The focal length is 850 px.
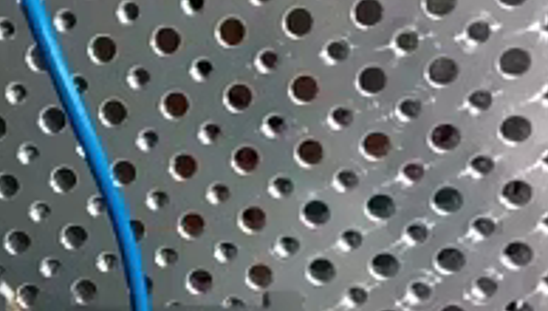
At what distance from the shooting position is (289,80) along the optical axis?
0.871ft

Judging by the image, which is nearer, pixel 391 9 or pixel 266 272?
pixel 391 9

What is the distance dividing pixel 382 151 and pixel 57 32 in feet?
0.354

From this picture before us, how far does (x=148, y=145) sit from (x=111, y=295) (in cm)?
5.4

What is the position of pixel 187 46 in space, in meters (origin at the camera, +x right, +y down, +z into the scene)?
(-0.026, -0.033, 0.263)

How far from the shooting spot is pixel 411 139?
271mm

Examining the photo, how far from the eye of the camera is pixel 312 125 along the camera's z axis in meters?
0.269

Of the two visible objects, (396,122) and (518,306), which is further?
(518,306)

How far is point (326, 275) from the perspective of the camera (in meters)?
0.285

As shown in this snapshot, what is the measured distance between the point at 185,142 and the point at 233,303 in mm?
59

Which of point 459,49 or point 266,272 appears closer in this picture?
point 459,49

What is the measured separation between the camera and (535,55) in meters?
0.265

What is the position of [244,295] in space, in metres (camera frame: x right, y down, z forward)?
(-0.010, 0.047, 0.283)

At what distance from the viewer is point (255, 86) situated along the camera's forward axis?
0.266 m

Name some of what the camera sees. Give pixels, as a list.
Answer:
- thin blue cable (63, 77)

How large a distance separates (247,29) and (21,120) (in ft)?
0.254

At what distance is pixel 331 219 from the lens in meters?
0.277

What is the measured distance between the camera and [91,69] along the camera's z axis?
0.867 feet
